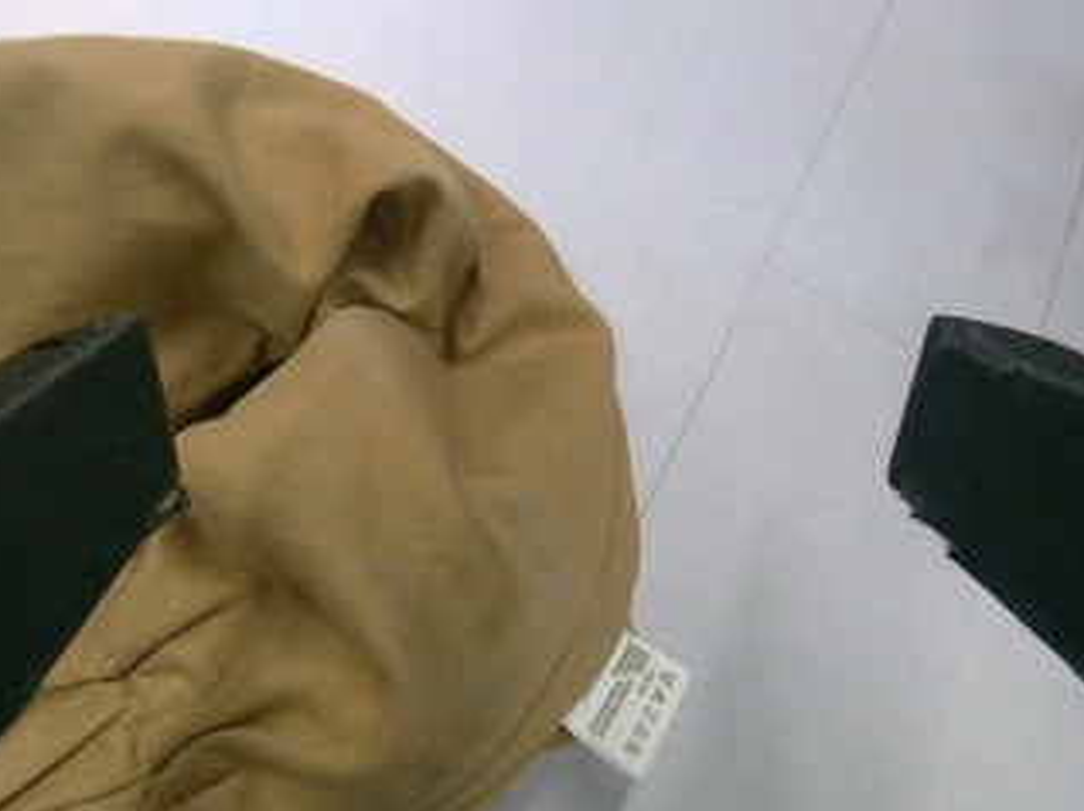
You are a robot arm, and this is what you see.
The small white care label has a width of 15 mm.
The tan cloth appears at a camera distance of 132 mm.
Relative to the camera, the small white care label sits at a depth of 144 mm.
